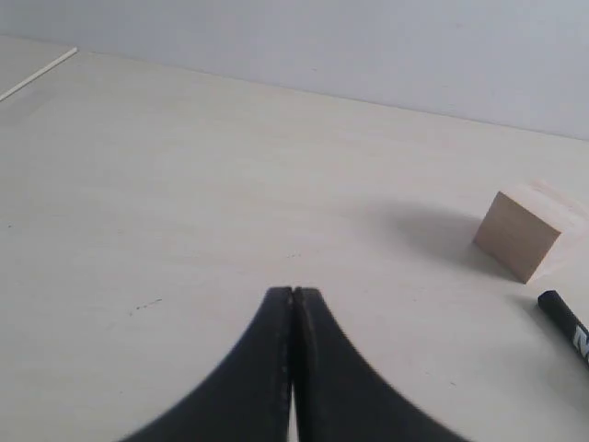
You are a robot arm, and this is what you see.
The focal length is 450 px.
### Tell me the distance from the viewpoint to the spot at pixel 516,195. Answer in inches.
14.9 in.

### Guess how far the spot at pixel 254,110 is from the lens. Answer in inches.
About 23.6 in.

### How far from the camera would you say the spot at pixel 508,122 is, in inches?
25.9 in, roughly.

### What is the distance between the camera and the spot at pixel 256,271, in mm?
Around 362 mm.

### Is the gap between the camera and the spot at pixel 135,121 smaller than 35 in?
yes

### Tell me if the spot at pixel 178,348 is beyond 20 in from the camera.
no

